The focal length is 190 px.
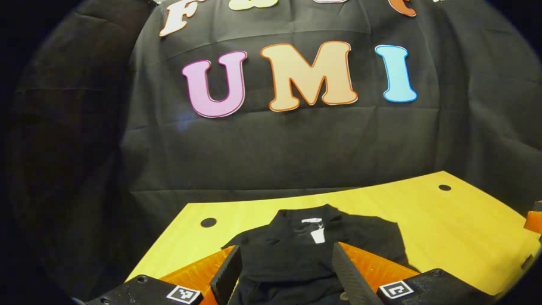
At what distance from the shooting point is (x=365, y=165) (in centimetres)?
68.3

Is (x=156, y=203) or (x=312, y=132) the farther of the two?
(x=156, y=203)

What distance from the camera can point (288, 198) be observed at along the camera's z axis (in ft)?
1.94

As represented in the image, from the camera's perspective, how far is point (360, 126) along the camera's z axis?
2.127 ft

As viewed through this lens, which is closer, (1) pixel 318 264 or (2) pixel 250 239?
(1) pixel 318 264

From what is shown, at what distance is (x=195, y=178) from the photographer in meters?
0.81

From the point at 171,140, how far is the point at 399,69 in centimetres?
103.3

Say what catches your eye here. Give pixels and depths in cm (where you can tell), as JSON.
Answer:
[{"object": "yellow wooden table", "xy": [456, 228]}, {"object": "black collared garment", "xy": [298, 276], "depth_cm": 24.8}]

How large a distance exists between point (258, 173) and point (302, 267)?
51.9 cm

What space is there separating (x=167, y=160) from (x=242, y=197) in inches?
16.36

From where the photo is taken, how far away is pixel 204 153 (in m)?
0.78

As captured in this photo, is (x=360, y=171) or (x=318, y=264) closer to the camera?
(x=318, y=264)

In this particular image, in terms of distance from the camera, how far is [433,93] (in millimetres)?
522

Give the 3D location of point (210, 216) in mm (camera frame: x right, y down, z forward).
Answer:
(-189, 221, 530)

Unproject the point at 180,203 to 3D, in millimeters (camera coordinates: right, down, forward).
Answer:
(-468, 289, 852)

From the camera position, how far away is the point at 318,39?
0.59 meters

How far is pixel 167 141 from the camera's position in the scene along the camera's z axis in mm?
786

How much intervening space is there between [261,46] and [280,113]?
0.32 metres
